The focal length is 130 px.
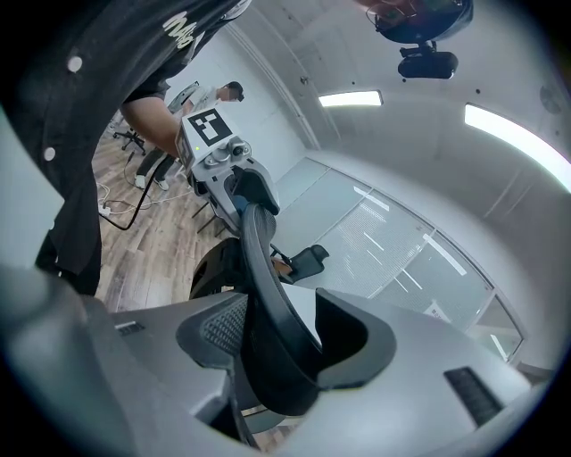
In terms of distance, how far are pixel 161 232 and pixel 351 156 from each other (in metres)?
3.10

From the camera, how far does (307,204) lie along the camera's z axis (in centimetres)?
235.9

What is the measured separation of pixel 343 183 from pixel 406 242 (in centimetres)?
132.0

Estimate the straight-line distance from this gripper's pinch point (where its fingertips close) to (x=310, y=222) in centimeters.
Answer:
207.4

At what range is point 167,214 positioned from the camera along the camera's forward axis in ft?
4.07

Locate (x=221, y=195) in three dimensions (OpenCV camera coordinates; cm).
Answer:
(-9.4, -4.3, 18.3)

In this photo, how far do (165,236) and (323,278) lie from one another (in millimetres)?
1847

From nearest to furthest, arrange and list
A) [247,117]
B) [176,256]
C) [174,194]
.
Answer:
[176,256], [174,194], [247,117]

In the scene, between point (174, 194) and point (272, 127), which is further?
point (272, 127)

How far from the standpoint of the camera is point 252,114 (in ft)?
7.68

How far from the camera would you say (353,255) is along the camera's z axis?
1.55 m

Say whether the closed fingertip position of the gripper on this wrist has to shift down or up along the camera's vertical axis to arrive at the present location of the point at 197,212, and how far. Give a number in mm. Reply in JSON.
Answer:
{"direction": "up", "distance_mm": 214}

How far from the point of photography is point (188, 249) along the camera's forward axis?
1230 millimetres

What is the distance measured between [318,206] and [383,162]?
134.5 centimetres

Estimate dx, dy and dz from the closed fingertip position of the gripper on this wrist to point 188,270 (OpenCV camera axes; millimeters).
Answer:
(-908, 377, 958)

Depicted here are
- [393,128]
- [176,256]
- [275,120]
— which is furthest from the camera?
[275,120]

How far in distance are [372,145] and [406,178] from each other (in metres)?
1.03

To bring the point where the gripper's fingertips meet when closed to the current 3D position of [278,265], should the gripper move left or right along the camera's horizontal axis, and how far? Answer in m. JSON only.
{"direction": "left", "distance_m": 0.091}

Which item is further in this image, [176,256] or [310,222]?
[310,222]

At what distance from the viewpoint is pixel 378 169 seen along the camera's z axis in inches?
72.82

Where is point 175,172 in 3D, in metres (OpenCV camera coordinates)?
(-1.891, -0.888, 1.826)

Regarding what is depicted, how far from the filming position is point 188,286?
37.46 inches

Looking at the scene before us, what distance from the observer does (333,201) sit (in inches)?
82.02

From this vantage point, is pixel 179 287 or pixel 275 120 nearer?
pixel 179 287

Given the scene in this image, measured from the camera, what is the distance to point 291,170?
3.18m

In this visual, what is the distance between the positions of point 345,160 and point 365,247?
1744mm

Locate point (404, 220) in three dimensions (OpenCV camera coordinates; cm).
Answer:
(145.1, -6.0, 134.9)
